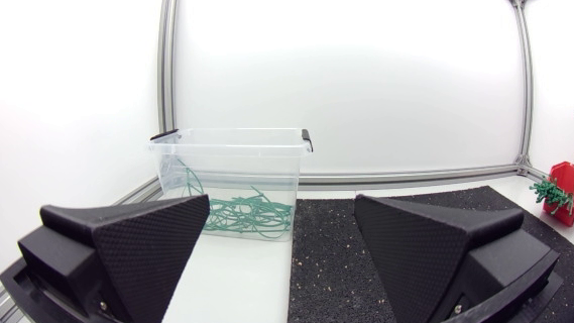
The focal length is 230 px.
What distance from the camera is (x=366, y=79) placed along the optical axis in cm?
57.2

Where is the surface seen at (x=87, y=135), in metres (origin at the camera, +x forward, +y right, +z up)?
(0.314, -0.383, 0.038)

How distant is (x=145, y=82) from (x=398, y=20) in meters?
0.73

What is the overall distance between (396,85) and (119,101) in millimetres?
718

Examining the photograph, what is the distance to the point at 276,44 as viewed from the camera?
1.832 feet

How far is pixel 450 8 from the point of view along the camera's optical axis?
478 millimetres

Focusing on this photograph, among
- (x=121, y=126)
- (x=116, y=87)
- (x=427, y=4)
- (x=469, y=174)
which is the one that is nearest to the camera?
(x=116, y=87)

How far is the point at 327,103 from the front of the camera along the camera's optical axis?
59.8 cm

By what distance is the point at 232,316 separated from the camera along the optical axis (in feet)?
0.74

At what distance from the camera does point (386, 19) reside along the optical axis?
51.7 centimetres

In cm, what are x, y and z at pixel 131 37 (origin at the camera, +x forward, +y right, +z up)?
(39.8, -37.7, 28.9)

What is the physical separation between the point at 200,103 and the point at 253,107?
0.528 feet

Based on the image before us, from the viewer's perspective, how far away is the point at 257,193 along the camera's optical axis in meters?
0.36

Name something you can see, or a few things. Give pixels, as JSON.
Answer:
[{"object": "bin", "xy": [229, 140]}, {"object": "red box", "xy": [563, 193]}]

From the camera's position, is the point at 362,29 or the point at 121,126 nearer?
the point at 121,126

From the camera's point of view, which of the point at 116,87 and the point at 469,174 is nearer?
the point at 116,87

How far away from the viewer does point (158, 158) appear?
1.132ft

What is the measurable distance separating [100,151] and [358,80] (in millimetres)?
653
